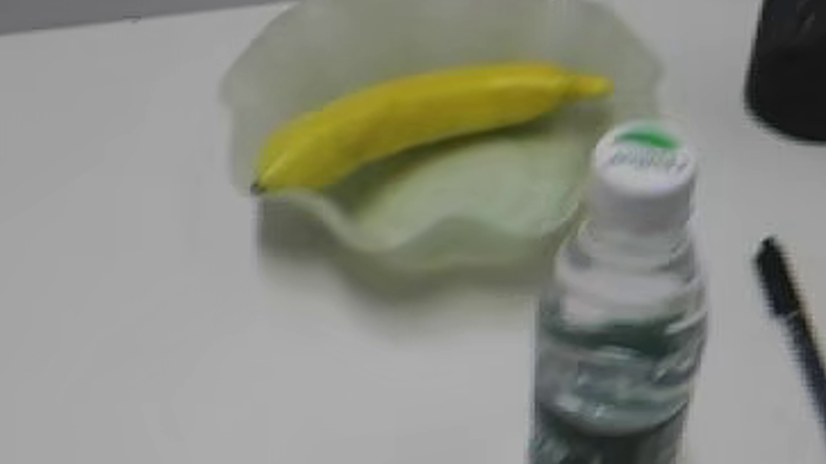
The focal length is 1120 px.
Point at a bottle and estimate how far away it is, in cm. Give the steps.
Location: (615, 380)
Edges: (535, 321), (702, 354)
Size in the image = √((702 - 535)² + (354 - 321)²) = 170 px
Real size ≈ 5.6 cm
Distance = focal length × real size / size in the image = 1120 × 5.6 / 170 = 36.9 cm
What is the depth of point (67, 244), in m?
0.54
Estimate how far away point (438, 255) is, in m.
0.51
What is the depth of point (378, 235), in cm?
54.2
